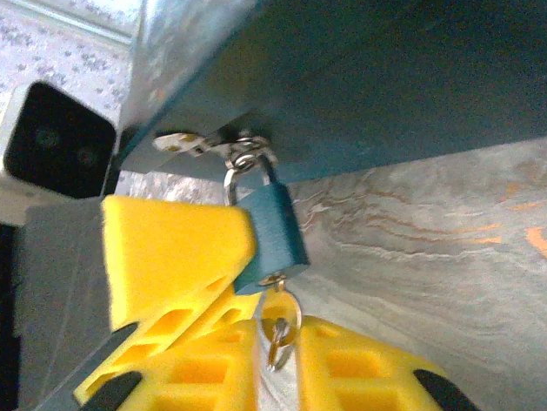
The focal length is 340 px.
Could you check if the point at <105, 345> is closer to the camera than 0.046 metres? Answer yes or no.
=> no
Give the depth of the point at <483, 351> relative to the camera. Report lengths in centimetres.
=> Around 8.1 centimetres.
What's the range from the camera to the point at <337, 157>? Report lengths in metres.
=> It's about 0.111 metres away.
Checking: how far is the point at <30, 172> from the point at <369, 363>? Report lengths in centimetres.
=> Roughly 13.4 centimetres.
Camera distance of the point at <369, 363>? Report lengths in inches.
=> 2.8 inches from the camera.
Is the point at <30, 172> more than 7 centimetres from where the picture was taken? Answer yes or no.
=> yes
